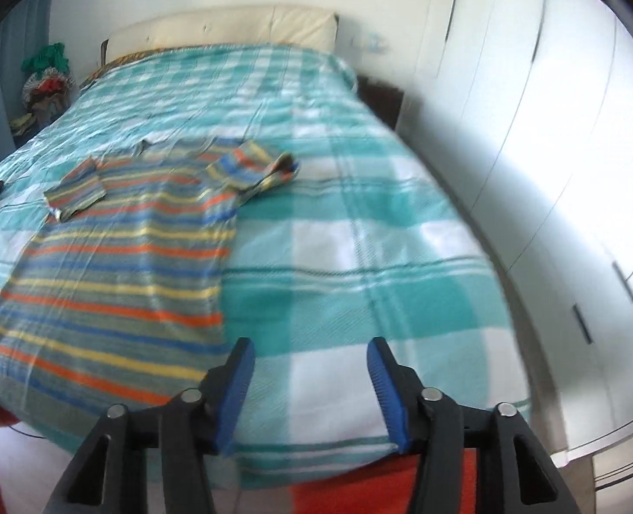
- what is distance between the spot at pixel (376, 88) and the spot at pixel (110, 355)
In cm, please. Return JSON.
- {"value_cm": 176.3}
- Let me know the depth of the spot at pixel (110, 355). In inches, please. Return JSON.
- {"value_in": 6.5}
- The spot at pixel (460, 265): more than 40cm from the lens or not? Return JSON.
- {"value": false}
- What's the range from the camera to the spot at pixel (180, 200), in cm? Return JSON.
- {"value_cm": 32.0}
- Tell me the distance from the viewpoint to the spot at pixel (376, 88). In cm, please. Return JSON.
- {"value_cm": 139.4}
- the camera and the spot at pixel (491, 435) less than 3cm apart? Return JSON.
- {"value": false}
